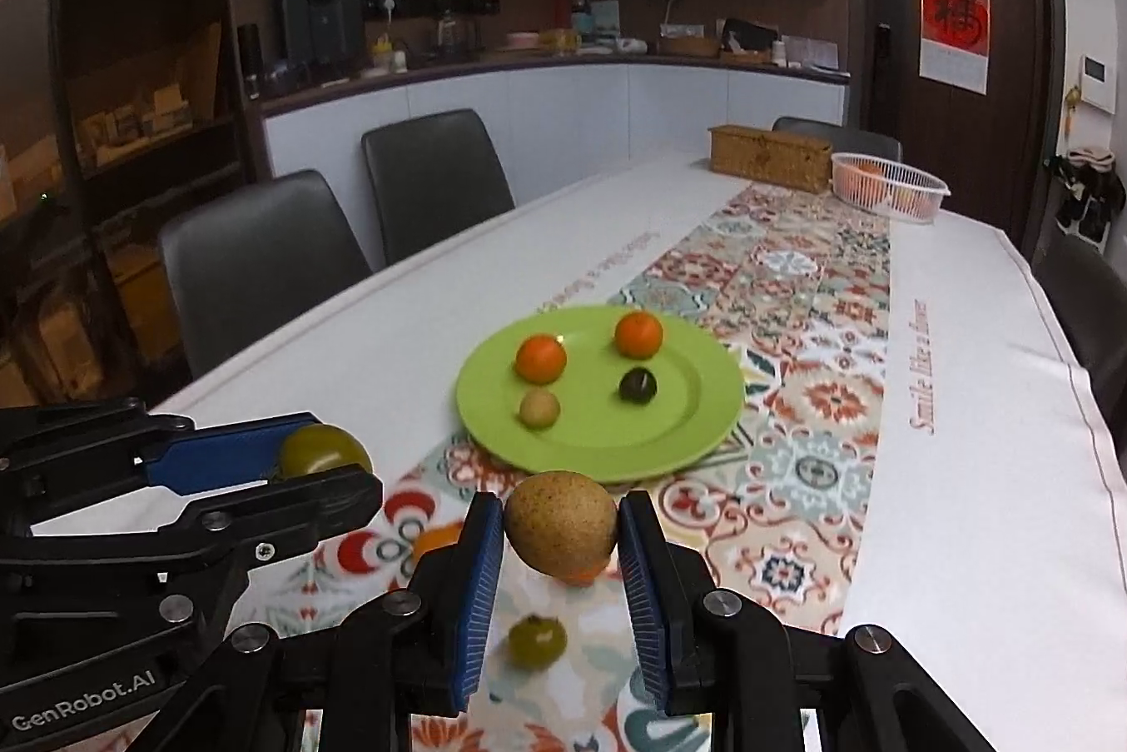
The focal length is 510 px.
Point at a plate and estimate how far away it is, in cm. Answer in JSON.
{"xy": [610, 439], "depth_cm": 35.5}
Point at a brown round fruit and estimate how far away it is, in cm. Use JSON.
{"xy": [559, 521], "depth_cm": 11.0}
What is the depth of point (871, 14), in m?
1.49
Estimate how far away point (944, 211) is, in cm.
86.5
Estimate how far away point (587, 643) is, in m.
0.23
